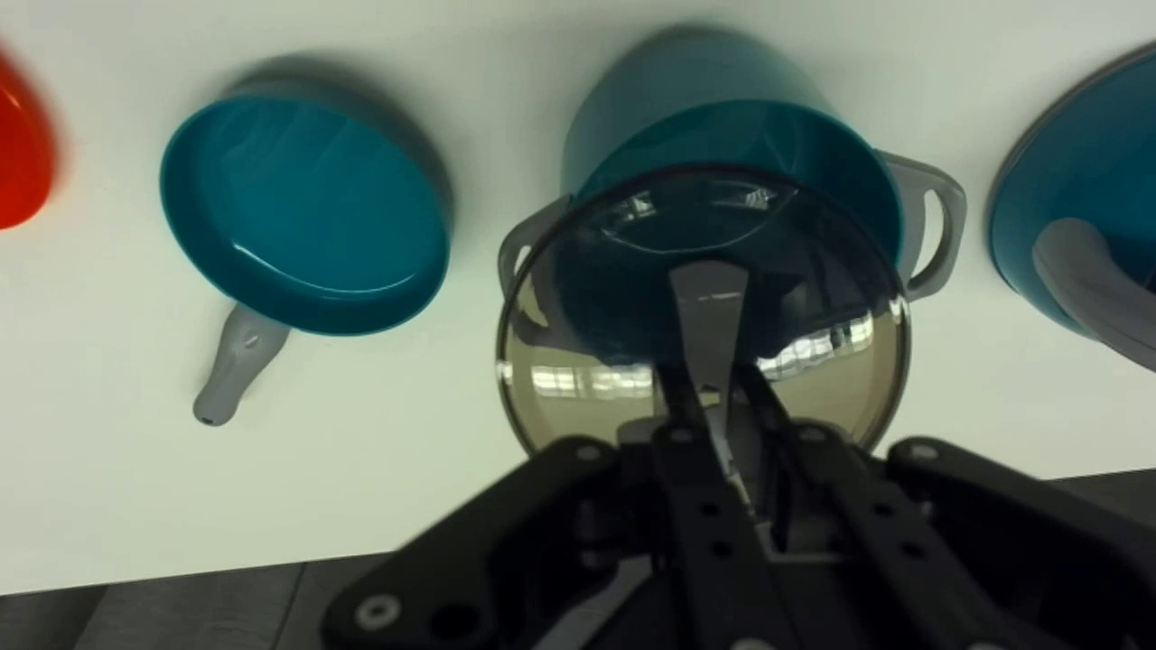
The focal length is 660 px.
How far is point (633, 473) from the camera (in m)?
0.124
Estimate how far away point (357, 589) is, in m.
0.090
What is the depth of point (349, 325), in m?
0.312
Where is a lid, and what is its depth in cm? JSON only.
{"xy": [708, 269], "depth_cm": 17.1}
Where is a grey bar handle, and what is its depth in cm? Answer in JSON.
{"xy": [921, 179], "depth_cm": 20.3}
